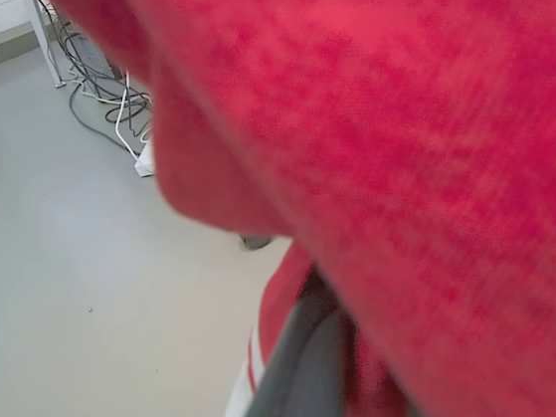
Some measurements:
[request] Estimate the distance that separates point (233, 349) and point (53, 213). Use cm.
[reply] 68.2
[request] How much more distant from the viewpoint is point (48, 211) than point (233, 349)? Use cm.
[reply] 48.4
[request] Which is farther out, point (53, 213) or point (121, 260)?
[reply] point (53, 213)
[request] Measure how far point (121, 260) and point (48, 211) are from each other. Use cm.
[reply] 33.4
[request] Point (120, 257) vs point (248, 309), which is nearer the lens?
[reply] point (248, 309)
